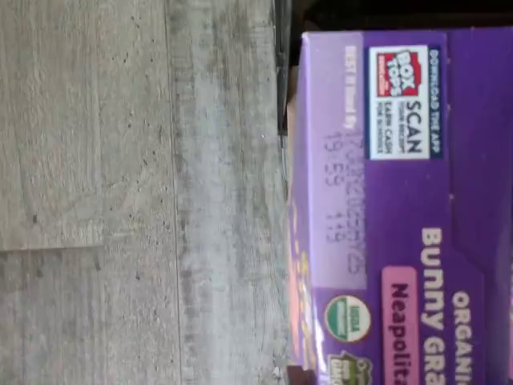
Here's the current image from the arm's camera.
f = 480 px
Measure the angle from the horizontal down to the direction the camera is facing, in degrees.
87 degrees

